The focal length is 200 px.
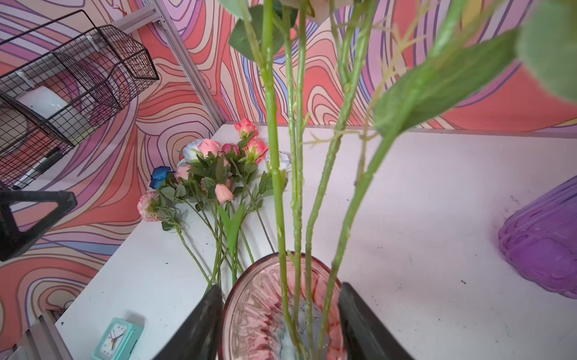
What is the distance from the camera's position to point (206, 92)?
0.771 m

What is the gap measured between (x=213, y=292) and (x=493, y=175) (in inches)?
20.12

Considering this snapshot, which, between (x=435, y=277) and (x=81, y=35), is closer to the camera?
(x=435, y=277)

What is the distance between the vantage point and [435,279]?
301 millimetres

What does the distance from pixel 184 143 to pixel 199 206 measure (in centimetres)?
34.8

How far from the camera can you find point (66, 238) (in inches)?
20.59

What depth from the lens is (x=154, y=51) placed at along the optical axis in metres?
0.624

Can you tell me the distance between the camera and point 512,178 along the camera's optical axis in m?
0.354

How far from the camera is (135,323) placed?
40.7cm

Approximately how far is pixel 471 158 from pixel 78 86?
2.894 feet

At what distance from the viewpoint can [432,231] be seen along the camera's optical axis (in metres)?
0.342

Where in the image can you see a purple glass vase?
(543,242)

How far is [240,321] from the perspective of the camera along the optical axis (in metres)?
0.161

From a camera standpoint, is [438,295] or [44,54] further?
[44,54]

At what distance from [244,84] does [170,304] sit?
614mm

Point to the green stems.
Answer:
[297, 220]

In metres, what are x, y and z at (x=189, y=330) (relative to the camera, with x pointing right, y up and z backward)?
(-0.029, -0.047, -0.067)

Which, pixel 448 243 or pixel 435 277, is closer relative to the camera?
pixel 435 277

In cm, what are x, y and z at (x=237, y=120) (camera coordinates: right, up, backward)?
(-16.0, 22.9, -83.1)
